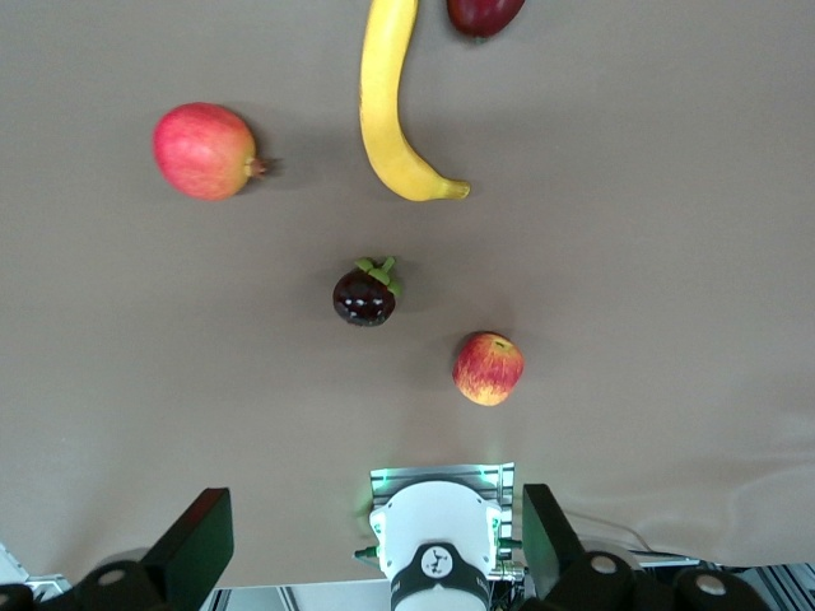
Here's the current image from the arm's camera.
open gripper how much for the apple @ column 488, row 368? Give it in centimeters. 6.4 centimeters.
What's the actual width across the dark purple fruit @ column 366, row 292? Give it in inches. 2.5 inches.
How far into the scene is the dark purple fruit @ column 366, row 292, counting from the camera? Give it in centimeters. 46.7 centimeters.
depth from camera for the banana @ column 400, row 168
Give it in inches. 16.5 inches.
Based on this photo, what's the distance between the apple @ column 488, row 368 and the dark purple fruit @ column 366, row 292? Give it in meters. 0.148 meters.
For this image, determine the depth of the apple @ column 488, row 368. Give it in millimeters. 504 millimeters.
